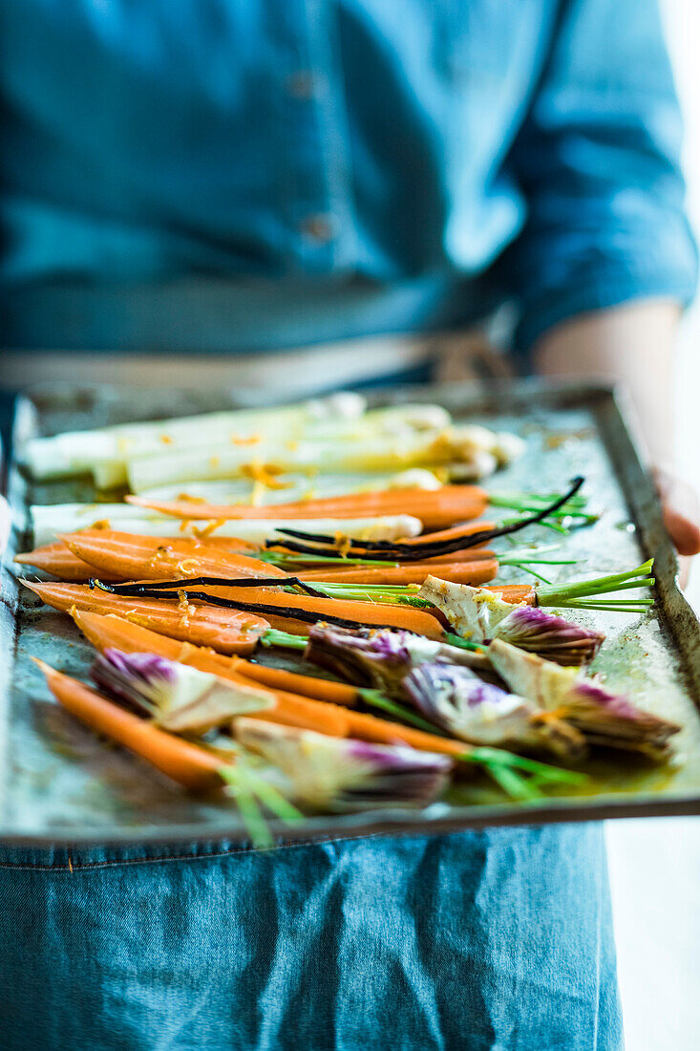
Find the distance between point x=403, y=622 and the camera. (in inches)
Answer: 25.4 in.
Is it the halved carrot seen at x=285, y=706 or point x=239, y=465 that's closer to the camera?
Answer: The halved carrot seen at x=285, y=706.
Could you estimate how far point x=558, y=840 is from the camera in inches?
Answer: 26.9 in.
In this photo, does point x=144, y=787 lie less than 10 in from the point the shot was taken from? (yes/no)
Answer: No.
